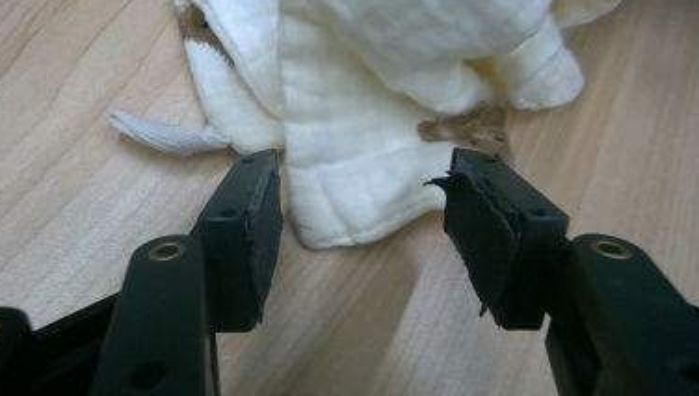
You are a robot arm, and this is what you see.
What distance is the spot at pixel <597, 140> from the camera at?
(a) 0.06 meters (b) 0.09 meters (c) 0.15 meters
c

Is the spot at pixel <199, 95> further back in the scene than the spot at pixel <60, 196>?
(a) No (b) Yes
b

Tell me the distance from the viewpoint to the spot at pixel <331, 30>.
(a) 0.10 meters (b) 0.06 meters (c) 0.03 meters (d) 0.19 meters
a

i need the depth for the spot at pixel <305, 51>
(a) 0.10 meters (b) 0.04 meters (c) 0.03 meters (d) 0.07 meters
a

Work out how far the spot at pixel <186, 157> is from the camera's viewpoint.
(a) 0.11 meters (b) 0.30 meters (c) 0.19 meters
a

